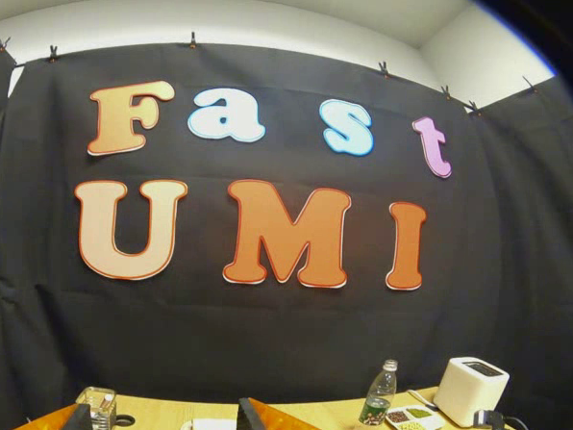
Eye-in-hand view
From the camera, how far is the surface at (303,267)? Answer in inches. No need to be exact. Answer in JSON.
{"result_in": 34}
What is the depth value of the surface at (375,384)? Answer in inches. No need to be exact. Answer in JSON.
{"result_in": 22}
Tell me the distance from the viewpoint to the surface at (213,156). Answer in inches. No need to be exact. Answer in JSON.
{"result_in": 35}
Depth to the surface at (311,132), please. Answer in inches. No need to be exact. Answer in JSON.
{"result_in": 39}
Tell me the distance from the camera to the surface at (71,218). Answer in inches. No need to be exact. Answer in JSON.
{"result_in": 29}
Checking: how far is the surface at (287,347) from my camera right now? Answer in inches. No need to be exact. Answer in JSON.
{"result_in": 32}
